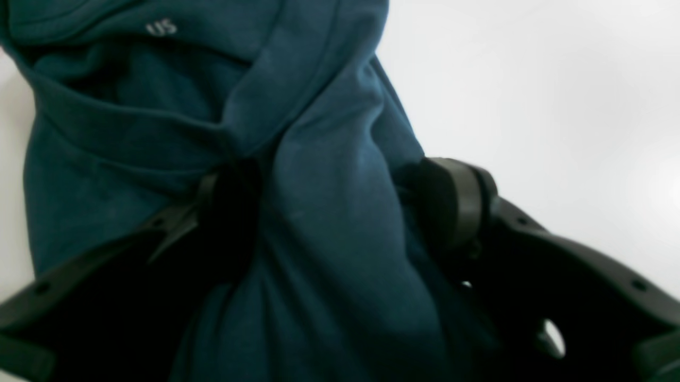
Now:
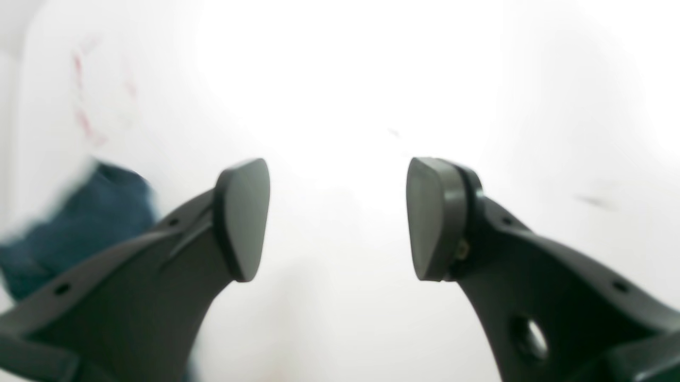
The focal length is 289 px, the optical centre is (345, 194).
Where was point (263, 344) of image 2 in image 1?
out of view
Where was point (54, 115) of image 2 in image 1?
out of view
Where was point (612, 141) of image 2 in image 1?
out of view
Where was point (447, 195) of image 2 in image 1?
moved
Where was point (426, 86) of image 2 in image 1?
[506, 115]
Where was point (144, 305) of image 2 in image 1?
on the gripper
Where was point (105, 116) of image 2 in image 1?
out of view
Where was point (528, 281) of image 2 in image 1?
on the gripper
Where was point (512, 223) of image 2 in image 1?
on the gripper
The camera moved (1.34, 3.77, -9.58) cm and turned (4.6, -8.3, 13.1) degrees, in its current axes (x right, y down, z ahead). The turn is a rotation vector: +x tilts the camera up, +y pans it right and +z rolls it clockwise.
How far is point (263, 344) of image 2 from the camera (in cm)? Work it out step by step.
In image 1: out of view, so can't triangulate
Estimated depth ≈ 20.1 cm
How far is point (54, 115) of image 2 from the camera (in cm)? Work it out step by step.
In image 1: out of view, so can't triangulate
Estimated depth ≈ 35.6 cm
